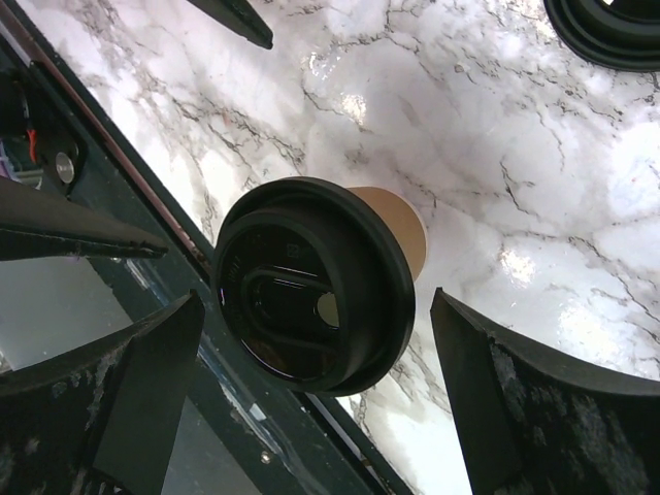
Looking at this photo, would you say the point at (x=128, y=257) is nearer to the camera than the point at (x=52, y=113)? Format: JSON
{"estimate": true}
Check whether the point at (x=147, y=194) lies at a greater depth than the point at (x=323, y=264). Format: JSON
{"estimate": true}
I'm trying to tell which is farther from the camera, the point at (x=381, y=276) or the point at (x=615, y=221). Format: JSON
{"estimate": "point at (x=615, y=221)"}
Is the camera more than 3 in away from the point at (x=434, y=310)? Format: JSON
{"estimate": true}
